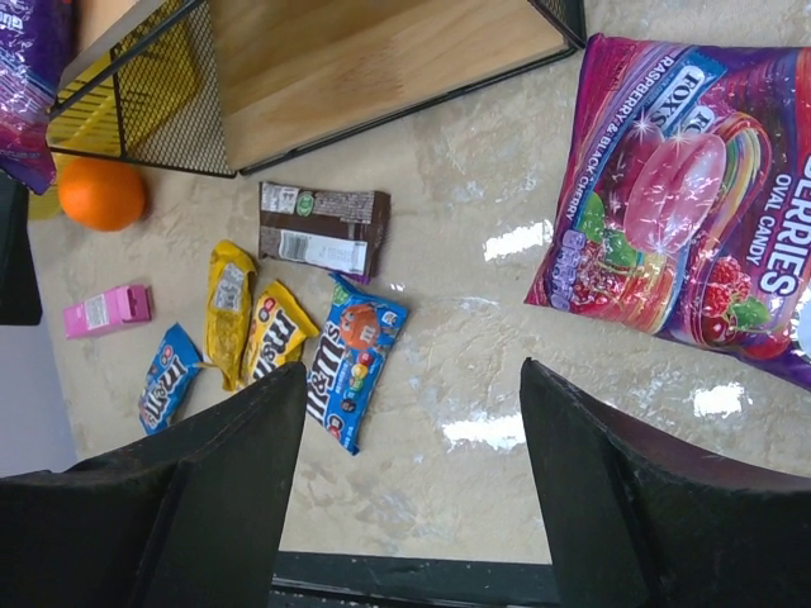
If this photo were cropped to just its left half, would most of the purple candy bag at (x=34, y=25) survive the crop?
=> Yes
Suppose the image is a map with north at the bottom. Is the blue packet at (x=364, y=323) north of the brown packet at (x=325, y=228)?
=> Yes
